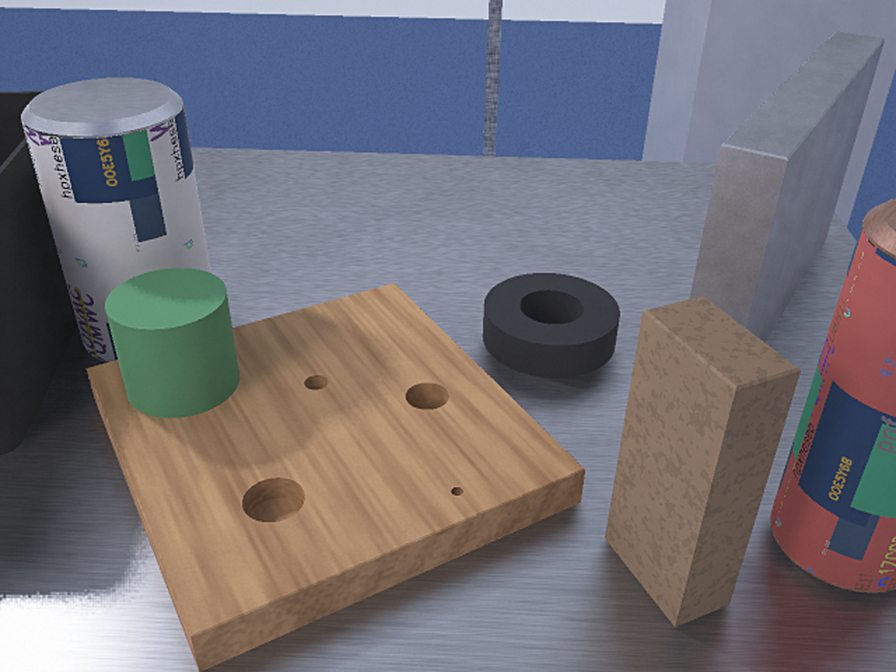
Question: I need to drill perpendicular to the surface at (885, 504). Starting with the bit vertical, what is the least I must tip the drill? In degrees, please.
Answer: 90

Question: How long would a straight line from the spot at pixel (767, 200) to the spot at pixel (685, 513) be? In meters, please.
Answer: 0.13

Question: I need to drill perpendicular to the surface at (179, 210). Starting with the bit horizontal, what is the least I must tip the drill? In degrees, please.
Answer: 0

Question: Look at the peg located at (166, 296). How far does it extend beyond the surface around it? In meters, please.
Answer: 0.04

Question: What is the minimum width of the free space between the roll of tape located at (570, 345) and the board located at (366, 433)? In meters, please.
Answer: 0.02

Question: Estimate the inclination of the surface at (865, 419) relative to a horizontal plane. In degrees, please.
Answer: 90

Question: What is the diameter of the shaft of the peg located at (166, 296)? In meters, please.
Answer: 0.05

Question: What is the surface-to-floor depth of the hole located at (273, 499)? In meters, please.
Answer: 0.01

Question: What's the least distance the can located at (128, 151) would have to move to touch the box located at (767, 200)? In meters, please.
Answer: 0.22

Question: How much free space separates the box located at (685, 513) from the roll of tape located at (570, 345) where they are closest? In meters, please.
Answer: 0.10

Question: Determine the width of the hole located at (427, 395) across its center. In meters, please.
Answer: 0.02

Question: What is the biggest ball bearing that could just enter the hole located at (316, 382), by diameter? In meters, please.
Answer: 0.01

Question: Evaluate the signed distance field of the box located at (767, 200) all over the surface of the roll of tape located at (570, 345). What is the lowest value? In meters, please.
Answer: 0.03

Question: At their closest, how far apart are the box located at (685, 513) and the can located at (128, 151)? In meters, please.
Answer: 0.22

